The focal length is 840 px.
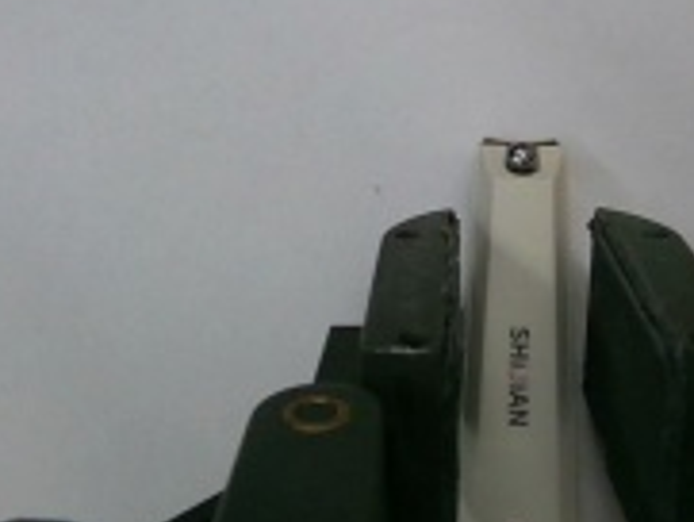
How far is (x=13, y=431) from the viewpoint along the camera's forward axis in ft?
0.378

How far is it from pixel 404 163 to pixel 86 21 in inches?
2.30

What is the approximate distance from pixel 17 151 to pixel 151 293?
3.3cm

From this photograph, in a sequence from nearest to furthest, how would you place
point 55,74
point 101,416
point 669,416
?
point 669,416, point 101,416, point 55,74

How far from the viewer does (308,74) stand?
0.425 ft

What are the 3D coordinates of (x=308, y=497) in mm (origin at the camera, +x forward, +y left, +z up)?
(59, 2, -16)

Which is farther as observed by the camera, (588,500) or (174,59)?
(174,59)

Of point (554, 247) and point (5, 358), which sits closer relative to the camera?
point (554, 247)

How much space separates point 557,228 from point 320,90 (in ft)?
0.175

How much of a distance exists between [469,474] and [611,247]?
27mm

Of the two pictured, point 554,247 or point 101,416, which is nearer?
point 554,247

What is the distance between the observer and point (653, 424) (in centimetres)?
7.1

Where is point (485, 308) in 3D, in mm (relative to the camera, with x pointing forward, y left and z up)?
(85, -14, -5)

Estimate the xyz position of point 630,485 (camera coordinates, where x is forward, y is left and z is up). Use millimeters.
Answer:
(79, -28, -22)

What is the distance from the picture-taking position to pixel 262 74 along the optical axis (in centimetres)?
13.1

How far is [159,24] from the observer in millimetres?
137

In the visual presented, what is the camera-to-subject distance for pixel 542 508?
77 mm

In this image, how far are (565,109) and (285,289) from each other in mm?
49

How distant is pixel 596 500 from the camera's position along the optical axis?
0.086 meters

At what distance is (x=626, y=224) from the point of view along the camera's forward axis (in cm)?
8.7

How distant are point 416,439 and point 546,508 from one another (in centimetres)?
1.6

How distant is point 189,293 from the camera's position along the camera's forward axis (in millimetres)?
119

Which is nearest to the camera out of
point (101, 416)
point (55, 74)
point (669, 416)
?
point (669, 416)
